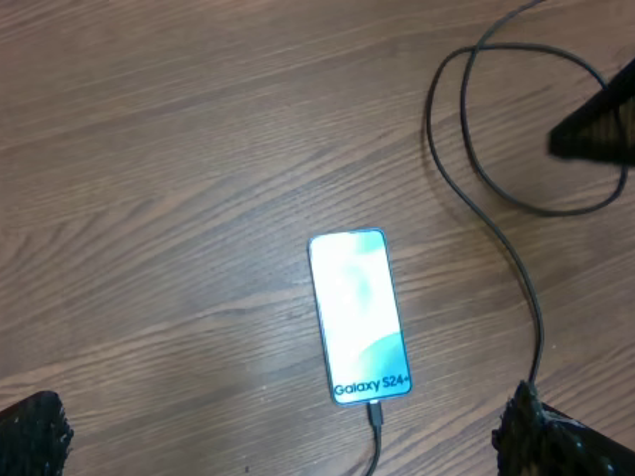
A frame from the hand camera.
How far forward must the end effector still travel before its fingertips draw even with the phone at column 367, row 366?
Approximately 26.7 centimetres.
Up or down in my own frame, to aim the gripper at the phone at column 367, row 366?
Down.
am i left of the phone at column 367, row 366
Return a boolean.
True
